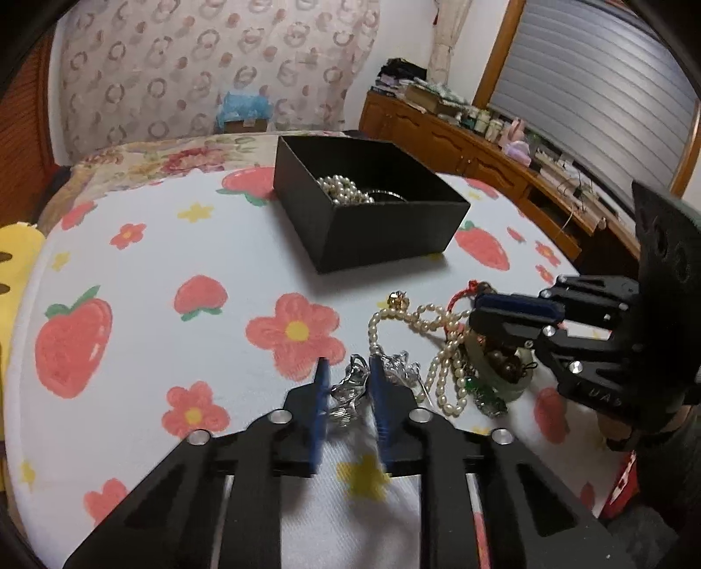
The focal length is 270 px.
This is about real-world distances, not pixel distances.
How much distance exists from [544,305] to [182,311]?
221 mm

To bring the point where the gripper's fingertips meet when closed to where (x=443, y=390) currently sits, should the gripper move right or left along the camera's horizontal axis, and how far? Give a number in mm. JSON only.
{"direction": "right", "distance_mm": 57}

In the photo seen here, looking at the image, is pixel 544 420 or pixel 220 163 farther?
pixel 220 163

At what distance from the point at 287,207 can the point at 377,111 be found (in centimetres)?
210.1

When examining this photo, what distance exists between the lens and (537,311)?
0.443 feet

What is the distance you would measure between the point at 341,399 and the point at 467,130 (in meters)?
1.815

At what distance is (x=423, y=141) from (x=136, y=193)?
1726 millimetres

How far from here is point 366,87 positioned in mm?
1718

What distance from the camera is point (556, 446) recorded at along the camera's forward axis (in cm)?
13.6

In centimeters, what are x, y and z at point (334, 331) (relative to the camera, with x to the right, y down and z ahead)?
(-0.9, 2.0, 16.1)

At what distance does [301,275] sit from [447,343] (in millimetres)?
111

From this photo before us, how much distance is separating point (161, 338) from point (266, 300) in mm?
71

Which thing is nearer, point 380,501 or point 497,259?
point 380,501

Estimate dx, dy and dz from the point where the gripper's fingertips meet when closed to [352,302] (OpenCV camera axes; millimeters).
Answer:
(2, -32, 48)

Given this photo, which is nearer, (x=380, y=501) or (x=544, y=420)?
(x=380, y=501)

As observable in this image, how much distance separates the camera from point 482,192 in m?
0.403

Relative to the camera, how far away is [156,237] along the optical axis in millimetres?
173

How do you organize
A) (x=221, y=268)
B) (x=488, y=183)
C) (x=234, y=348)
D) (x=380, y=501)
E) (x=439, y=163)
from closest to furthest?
(x=380, y=501) → (x=234, y=348) → (x=221, y=268) → (x=488, y=183) → (x=439, y=163)

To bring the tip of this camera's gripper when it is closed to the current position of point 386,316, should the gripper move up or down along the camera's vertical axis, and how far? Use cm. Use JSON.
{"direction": "up", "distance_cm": 2.3}

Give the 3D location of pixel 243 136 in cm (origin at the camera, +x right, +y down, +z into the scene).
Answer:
(-49.0, -74.4, 101.0)

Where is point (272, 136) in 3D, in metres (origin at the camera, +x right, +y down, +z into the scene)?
(-0.364, -0.757, 1.064)

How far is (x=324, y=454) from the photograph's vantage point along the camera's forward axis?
0.114 metres

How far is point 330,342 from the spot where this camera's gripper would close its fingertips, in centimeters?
2.9

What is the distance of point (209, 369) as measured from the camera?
0.413ft

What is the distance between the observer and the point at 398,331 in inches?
6.79

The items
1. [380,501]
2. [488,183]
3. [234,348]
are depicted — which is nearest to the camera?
[380,501]

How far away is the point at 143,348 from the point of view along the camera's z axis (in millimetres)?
119
